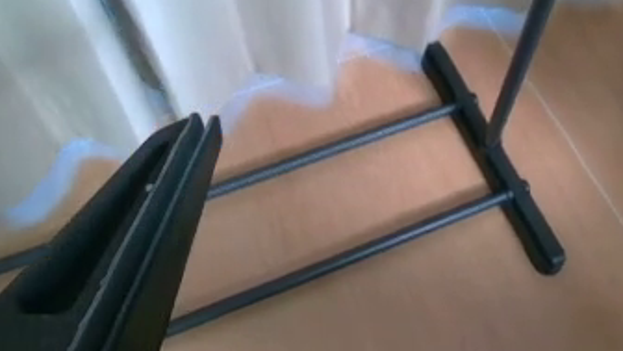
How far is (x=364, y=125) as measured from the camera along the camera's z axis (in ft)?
3.16

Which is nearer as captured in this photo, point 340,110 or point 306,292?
point 306,292

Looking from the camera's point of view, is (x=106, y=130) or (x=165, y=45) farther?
(x=106, y=130)

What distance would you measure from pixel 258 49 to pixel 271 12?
92mm

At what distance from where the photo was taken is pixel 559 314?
0.80 metres

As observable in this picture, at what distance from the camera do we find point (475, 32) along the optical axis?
1030mm

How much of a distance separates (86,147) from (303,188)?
0.33 meters

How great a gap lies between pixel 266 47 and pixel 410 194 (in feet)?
0.99

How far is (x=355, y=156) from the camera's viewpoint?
931 mm

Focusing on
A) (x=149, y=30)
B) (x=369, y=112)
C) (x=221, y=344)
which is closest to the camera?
(x=149, y=30)

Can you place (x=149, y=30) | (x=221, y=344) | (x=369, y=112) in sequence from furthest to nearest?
1. (x=369, y=112)
2. (x=221, y=344)
3. (x=149, y=30)

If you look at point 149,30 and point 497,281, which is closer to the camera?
point 149,30

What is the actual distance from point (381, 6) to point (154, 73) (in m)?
0.36

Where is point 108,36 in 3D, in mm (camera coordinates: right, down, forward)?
(-226, -158, 714)

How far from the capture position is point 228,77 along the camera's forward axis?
0.91 metres

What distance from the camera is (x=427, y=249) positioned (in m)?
0.85

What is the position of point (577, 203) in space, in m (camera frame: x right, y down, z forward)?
(0.397, 0.042, 0.867)

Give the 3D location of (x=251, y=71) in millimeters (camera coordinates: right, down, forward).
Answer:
(-90, -161, 951)

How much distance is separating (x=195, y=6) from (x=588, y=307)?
64.7cm

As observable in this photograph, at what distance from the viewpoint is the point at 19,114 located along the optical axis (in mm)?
832

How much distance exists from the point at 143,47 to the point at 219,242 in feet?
0.95

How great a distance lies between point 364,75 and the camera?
100.9 centimetres

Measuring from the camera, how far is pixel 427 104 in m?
0.97
